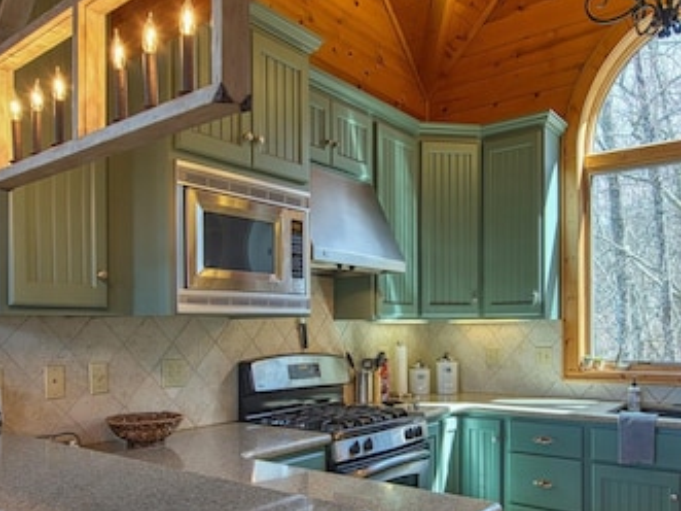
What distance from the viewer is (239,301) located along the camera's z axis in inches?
92.8

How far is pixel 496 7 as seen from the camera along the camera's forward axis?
13.7 feet

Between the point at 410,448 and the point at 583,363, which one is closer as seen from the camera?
the point at 410,448

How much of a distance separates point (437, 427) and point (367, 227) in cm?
116

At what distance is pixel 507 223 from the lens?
3605 mm

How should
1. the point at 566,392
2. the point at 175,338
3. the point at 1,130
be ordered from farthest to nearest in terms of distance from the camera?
the point at 566,392 → the point at 175,338 → the point at 1,130

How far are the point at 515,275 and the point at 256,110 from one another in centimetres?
183

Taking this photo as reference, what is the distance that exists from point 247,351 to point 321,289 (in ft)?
2.22

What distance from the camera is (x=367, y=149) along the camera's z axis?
3468 mm

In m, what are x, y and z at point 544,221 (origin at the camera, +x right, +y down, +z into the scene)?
(1.23, -0.19, 3.50)

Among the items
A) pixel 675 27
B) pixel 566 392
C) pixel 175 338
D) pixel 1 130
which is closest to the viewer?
pixel 1 130

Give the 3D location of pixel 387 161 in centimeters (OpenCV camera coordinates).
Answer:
(29, -53, 359)

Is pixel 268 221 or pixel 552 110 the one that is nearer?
pixel 268 221

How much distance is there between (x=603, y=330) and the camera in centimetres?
351

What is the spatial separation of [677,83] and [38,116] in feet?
11.1

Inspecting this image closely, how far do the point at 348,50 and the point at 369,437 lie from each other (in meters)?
2.49

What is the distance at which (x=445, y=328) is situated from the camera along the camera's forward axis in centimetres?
412

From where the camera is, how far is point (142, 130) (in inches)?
45.9

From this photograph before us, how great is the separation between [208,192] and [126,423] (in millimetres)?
913

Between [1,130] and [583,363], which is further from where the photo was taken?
[583,363]

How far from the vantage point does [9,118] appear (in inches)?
62.8

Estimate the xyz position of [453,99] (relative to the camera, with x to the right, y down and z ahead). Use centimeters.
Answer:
(83, -108, 437)

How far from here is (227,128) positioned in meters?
2.44
